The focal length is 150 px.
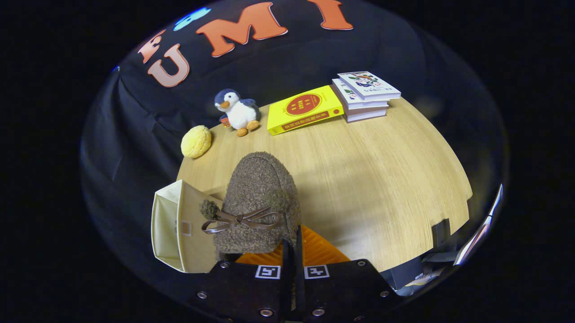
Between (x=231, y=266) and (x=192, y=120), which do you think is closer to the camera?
(x=231, y=266)

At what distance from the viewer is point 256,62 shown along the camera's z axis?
48.4 cm

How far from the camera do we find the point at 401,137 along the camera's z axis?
1.140 feet

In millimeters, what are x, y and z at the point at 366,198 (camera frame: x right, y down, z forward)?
(174, 84, 307)

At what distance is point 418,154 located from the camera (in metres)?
0.30

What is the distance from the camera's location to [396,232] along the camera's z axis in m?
0.24

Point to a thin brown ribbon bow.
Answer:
(241,220)

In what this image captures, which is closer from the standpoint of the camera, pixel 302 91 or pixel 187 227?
pixel 187 227

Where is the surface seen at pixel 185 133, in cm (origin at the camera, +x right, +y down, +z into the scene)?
(-82.8, -30.4, 90.3)

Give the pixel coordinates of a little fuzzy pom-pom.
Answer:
(208, 209)

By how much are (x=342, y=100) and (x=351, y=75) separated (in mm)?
175

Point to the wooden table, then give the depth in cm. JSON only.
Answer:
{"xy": [382, 179], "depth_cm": 31.5}

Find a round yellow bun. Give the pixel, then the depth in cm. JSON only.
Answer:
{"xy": [196, 141], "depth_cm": 54.4}

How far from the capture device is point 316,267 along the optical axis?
0.220 ft

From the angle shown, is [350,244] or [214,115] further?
[214,115]

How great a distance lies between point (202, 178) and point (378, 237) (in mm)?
635

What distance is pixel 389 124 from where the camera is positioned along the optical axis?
1.264 ft

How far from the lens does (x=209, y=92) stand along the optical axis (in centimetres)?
61.5

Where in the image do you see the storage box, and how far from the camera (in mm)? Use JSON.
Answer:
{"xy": [173, 224], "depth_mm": 343}

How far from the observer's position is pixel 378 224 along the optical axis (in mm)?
268

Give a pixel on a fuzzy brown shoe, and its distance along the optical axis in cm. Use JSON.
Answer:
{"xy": [260, 202], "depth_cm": 13.2}

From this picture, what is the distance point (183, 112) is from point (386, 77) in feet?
4.07
